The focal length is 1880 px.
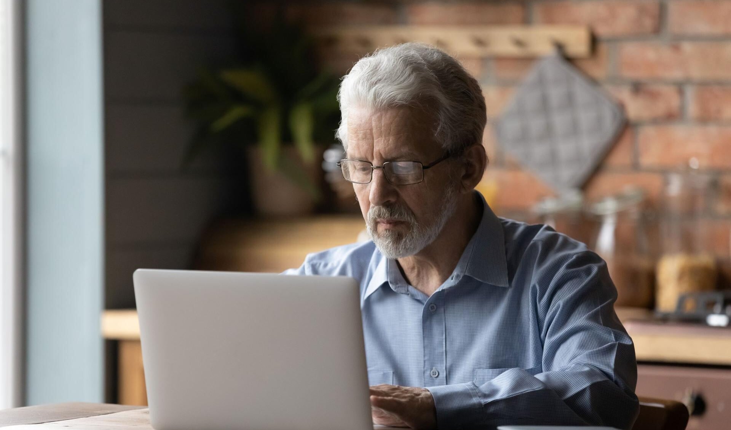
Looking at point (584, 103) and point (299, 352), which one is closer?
point (299, 352)

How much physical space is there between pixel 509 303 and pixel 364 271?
474 mm

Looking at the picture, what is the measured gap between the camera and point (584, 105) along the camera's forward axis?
227 inches

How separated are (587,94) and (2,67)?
176 cm

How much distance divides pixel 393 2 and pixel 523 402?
3.59m

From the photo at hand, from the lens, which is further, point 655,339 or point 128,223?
point 128,223

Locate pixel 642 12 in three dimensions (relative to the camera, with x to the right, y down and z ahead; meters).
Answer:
(0.83, -0.61, 5.62)

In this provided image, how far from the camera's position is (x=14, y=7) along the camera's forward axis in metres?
5.33

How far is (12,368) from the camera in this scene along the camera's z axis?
5371 millimetres

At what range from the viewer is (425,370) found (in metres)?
3.32

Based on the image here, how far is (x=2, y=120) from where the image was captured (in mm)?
5320

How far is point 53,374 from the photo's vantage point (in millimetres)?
5418

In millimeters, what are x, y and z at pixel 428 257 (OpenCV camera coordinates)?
(115, 78, 3430)

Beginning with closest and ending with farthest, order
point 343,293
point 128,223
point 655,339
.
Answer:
point 343,293, point 655,339, point 128,223

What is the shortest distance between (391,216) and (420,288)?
0.84 ft

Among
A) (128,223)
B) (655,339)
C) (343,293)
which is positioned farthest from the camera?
(128,223)

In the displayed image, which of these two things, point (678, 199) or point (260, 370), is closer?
point (260, 370)

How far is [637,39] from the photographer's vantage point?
566 cm

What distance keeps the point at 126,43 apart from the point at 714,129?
1744mm

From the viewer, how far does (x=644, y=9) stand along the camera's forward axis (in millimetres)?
5617

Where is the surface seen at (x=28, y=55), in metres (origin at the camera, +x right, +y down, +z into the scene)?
(-0.97, -0.46, 5.40)

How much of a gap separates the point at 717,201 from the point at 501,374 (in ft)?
9.46

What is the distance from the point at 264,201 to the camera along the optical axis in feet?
20.2
